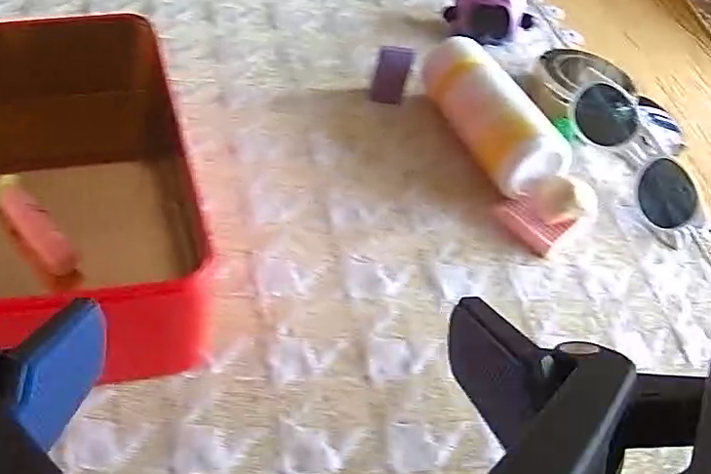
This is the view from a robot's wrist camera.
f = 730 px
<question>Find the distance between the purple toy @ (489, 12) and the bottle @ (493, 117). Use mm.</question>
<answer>132 mm</answer>
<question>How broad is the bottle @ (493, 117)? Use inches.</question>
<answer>1.8 in</answer>
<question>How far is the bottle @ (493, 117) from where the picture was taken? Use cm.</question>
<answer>39.6 cm</answer>
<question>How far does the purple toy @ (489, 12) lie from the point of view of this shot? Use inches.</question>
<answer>19.6 in</answer>
